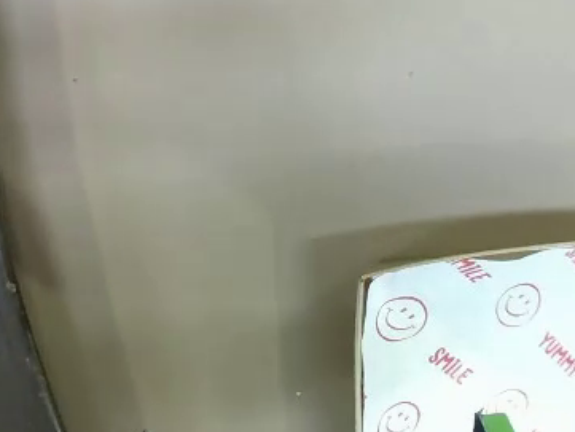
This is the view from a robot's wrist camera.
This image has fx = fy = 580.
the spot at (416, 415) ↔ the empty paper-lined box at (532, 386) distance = 5 centimetres
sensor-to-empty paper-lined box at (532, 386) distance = 20 centimetres
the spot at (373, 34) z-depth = 17 centimetres
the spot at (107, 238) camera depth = 18 centimetres
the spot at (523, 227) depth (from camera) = 19 centimetres
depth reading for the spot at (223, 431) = 20 centimetres
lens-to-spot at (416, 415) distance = 20 centimetres
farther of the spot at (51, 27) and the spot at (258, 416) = the spot at (258, 416)
